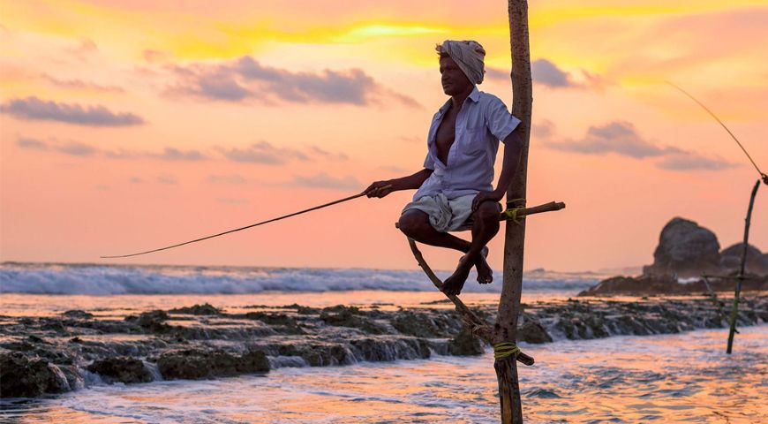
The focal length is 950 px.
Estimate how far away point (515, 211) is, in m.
7.19
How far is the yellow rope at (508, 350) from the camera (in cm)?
754.7
